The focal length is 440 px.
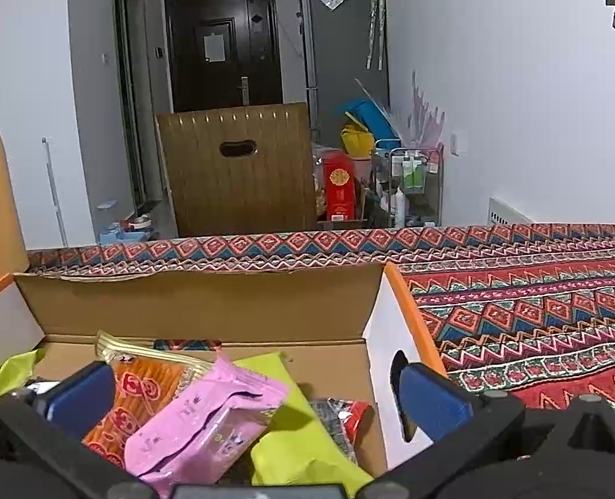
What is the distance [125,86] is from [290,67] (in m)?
1.847

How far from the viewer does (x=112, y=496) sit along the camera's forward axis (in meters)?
0.051

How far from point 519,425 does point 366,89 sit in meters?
2.942

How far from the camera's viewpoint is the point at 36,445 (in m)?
0.060

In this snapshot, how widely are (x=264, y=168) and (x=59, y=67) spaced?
1.981 metres

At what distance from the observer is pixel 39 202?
96.84 inches

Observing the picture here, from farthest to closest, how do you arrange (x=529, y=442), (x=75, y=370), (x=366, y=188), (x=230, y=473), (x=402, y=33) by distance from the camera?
(x=402, y=33) > (x=366, y=188) > (x=75, y=370) > (x=230, y=473) > (x=529, y=442)

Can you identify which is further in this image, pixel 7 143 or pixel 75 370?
pixel 7 143

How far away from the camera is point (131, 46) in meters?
3.303

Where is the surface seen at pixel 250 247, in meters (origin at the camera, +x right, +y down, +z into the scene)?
(-0.071, -0.003, 0.546)

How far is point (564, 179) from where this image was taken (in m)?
0.966

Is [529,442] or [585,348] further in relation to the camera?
[585,348]

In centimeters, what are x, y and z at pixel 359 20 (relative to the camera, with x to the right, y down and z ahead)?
(37.4, -151.9, 262.2)

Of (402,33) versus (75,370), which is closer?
(75,370)

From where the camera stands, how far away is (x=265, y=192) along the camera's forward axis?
109.0cm

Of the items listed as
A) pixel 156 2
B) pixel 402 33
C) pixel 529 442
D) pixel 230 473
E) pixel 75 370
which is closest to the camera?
pixel 529 442

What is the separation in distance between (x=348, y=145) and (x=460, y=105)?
101.1 centimetres

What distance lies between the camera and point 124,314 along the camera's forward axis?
332 mm

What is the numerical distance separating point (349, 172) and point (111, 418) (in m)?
1.709

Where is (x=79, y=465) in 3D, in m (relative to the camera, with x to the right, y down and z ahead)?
(-0.036, 0.035, 0.057)

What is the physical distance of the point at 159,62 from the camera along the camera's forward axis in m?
4.021

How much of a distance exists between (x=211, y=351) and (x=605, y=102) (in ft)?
3.063

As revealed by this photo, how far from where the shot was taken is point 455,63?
5.254 feet
